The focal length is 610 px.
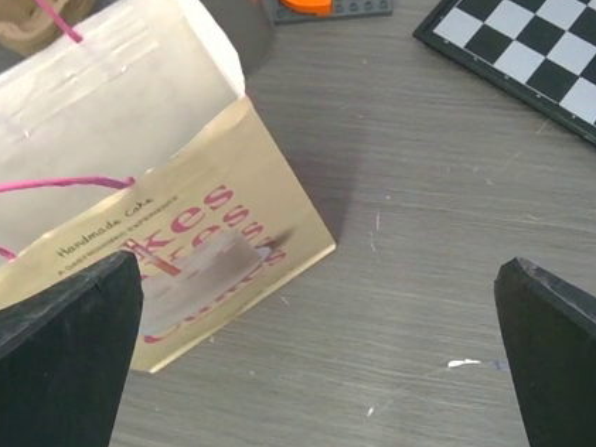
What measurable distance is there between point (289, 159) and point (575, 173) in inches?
10.75

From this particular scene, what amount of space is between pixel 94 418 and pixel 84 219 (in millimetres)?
219

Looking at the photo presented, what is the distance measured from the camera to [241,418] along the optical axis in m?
0.55

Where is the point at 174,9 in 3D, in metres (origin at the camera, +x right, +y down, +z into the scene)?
(-0.080, -0.140, 0.397)

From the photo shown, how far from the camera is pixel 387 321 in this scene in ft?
1.80

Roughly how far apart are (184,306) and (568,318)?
409mm

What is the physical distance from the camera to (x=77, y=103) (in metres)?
0.42

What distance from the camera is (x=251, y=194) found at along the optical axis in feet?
1.33

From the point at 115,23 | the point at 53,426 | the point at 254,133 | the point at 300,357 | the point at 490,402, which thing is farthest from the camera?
the point at 300,357

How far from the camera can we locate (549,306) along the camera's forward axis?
113 mm

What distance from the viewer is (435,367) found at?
52.8 centimetres

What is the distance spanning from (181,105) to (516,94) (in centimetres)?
31.1

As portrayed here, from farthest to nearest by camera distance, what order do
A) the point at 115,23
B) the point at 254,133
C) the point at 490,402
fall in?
the point at 490,402
the point at 115,23
the point at 254,133

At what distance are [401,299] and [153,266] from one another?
24.1 centimetres

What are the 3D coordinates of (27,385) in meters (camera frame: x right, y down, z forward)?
(-0.041, 0.025, 0.097)

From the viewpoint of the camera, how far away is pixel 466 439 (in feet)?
1.66

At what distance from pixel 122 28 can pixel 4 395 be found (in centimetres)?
34.3

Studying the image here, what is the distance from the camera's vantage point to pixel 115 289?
0.14 metres

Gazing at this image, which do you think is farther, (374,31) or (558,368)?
(374,31)

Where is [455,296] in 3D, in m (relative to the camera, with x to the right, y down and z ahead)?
(0.141, 0.065, 0.542)

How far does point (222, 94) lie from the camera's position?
0.49 m

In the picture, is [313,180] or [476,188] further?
[313,180]

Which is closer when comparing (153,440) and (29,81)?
(29,81)
